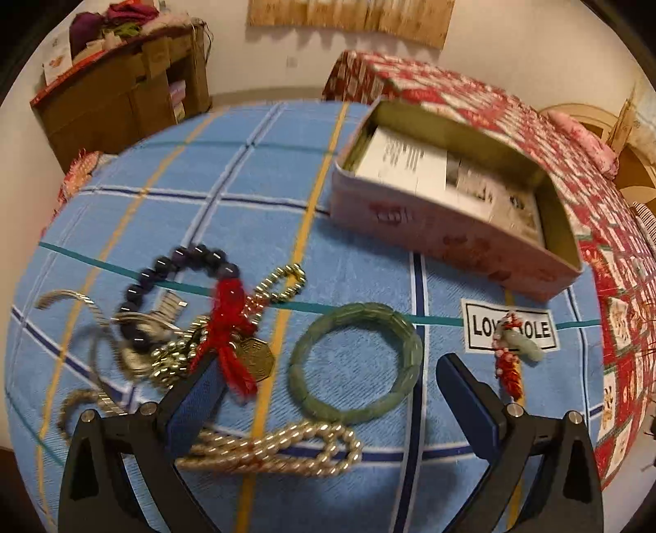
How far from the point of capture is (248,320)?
0.123 metres

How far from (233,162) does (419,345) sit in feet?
0.674

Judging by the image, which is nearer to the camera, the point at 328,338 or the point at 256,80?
the point at 328,338

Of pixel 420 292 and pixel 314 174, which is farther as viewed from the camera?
pixel 314 174

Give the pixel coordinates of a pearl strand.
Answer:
[282,449]

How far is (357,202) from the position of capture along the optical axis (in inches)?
5.68

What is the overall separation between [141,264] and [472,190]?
28.3 centimetres

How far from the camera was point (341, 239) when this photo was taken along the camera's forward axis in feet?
0.542

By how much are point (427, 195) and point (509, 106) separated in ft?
3.673

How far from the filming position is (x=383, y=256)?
16.1 cm

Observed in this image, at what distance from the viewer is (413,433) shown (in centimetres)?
10.8

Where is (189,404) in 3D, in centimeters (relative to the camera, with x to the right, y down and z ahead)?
(-4.9, 4.2, 7.0)

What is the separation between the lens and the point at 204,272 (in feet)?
0.467

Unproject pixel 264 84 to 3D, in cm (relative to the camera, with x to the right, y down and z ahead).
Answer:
(-52.5, -156.1, 147.7)

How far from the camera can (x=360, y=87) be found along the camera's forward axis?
68.1 cm

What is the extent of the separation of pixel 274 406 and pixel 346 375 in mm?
40

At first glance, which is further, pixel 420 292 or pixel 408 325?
pixel 420 292

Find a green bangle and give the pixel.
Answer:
(356, 363)

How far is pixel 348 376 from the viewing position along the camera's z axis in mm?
122
